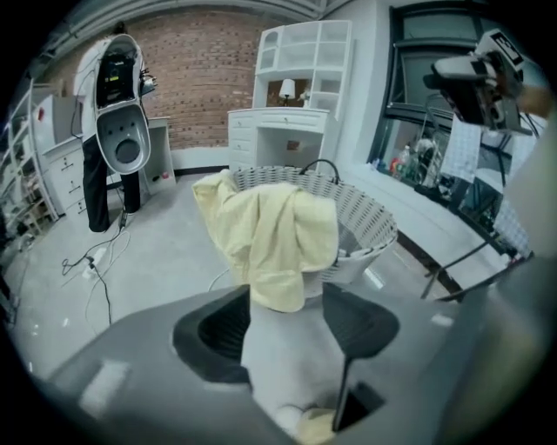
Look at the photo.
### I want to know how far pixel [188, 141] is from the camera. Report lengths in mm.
about 1311 mm

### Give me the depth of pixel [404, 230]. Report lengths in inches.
about 30.4 in

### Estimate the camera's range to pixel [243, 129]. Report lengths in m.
about 1.033 m

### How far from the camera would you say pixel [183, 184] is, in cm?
about 121.6 cm

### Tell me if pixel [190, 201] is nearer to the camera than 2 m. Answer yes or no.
yes

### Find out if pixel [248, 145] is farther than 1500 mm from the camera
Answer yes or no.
no

